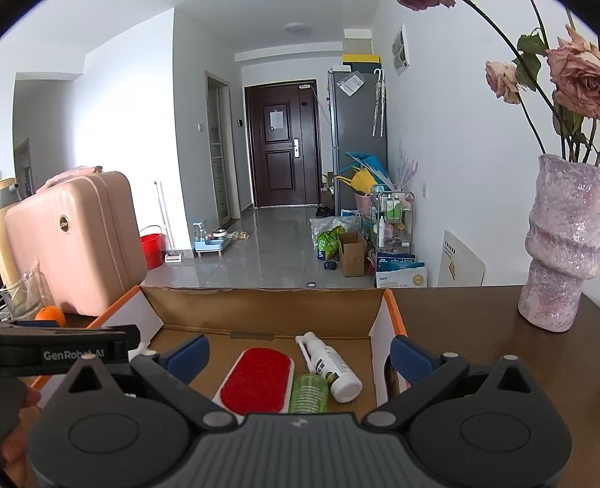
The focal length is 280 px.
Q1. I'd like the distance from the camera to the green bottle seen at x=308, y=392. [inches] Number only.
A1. 8.6

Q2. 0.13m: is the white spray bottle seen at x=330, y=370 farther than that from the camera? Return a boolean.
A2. true

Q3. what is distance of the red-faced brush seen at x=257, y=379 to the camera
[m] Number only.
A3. 0.212

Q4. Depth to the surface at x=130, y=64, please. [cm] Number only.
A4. 185.3

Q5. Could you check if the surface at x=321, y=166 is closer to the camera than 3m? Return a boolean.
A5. false

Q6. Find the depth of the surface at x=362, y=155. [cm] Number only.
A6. 232.1

